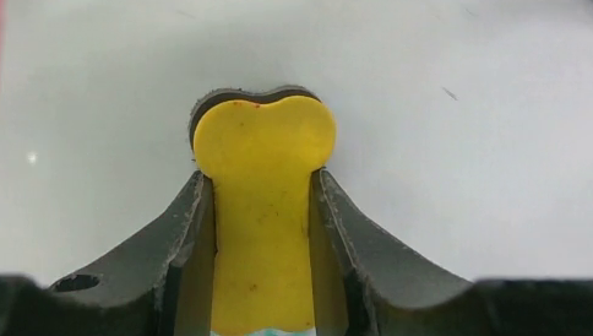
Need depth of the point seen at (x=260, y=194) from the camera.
14.0 cm
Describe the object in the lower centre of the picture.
It is a yellow, sponge-like item with a rounded, notched top and a dark layer behind it.
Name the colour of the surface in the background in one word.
White
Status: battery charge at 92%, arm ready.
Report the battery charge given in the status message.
92%
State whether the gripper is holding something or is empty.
The gripper is holding something between its fingers.
